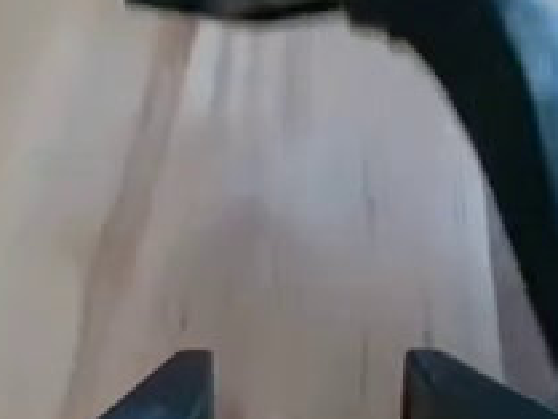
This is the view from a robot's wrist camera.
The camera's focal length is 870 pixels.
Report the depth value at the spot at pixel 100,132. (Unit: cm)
Looks like 24.6 centimetres.
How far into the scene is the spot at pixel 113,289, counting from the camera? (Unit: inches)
Depth: 8.1 inches.
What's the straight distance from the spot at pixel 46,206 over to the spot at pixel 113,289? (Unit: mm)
It comes to 34 millimetres.
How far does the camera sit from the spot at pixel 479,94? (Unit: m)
Maybe 0.158 metres.
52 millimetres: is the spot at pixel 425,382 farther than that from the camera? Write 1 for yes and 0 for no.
1
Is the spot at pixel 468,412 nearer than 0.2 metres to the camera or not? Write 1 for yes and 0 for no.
1
